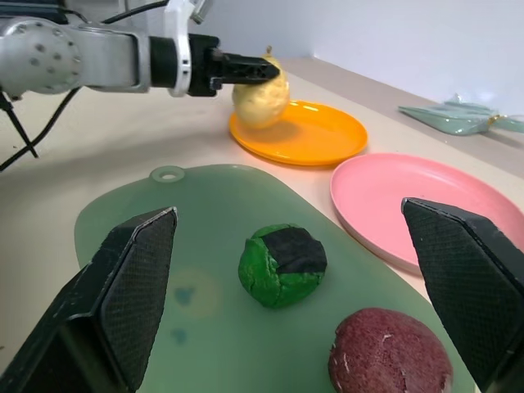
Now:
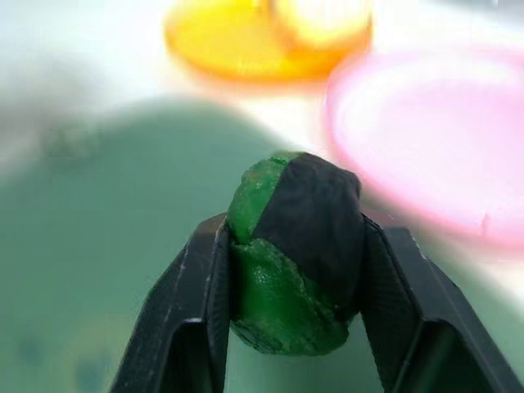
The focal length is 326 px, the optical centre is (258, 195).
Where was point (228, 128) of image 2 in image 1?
[264, 188]
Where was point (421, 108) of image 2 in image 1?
[394, 198]
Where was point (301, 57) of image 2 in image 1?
[319, 154]
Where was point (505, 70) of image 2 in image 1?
[454, 185]
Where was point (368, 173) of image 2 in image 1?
[351, 228]
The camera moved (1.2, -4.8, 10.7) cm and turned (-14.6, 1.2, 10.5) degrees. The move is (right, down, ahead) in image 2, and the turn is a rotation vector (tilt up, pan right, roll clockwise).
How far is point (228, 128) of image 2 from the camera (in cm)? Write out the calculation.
In image 1: (264, 188)
Lens distortion: small
Without the rotation = (264, 188) rotated by (14.6, -1.2, -10.5) degrees = (248, 103)
Disparity in y = 103 - 128 = -25 px
Pixels from centre = 103 - 195 = -92 px
Depth = (focal length · move down - pixels from centre · move ahead) / disparity = (326 · (-4.8) - (-92) · 10.7) / (-25) = (-1564.8 - (-984.4)) / (-25) = -580.4 / (-25) = 23.2 cm
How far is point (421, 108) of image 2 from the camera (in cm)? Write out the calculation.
In image 1: (394, 198)
Lens distortion: small
Without the rotation = (394, 198) rotated by (14.6, -1.2, -10.5) degrees = (382, 89)
Disparity in x = 382 - 421 = -39 px
Pixels from centre = 382 - 258 = 124 px
Depth = (focal length · move right - pixels from centre · move ahead) / disparity = (326 · 1.2 - 124 · 10.7) / (-39) = (391.2 - 1326.8) / (-39) = -935.6 / (-39) = 24.0 cm
